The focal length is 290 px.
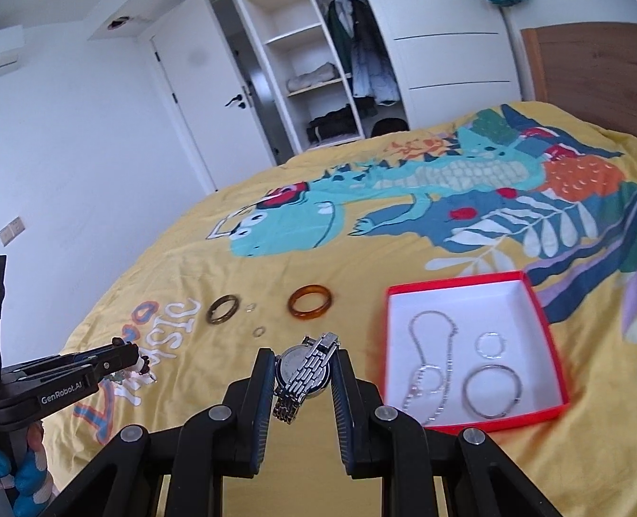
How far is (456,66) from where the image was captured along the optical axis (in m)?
1.214

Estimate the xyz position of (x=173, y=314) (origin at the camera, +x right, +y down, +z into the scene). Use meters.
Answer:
(-0.318, 0.119, 0.581)

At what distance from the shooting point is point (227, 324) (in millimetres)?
508

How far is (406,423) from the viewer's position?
2.67 inches

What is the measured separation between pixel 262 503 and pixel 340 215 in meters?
0.616

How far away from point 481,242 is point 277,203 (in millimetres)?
648

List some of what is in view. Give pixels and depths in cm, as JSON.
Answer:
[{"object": "yellow bedspread", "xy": [201, 263], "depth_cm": 74.1}, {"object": "open box", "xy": [476, 287], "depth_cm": 36.7}, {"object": "steel watch", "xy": [303, 375], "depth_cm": 10.9}]

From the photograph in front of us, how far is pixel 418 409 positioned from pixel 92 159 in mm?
2166

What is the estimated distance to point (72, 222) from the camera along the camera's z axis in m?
1.293

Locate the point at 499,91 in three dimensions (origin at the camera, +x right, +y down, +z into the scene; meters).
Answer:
(1.026, -0.963, 1.224)

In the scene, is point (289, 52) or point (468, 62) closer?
point (468, 62)

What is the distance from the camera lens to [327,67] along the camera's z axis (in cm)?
154.5

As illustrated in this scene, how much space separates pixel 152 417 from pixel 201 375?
0.111m

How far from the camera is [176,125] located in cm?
220.5

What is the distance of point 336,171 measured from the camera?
986 mm

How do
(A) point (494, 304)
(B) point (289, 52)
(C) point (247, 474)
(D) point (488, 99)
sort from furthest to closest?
(B) point (289, 52)
(D) point (488, 99)
(A) point (494, 304)
(C) point (247, 474)

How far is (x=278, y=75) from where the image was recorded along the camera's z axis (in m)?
1.487

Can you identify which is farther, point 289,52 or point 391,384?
point 289,52
